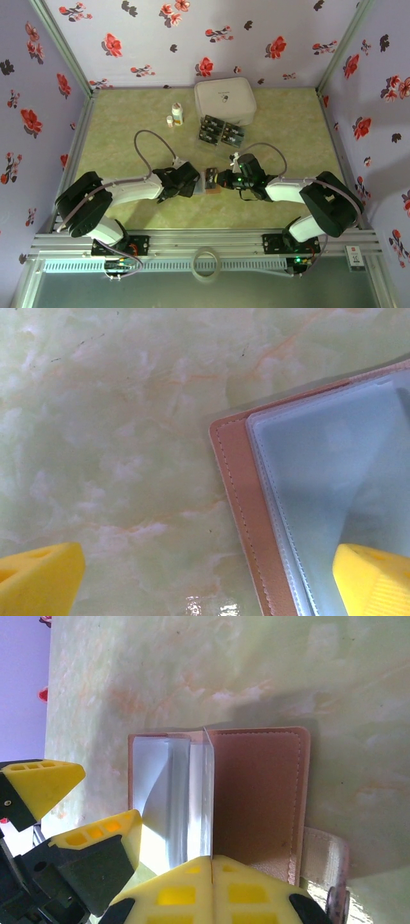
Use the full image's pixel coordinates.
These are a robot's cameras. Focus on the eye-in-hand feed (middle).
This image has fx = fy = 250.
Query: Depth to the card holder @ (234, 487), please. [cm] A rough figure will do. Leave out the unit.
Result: 11
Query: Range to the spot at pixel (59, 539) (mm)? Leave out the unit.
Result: 125
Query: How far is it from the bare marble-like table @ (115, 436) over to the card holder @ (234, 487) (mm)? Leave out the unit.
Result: 62
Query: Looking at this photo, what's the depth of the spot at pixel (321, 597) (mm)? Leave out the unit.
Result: 100
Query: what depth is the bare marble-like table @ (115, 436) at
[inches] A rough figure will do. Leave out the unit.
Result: 5
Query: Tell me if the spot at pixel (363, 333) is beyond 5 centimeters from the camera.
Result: Yes.
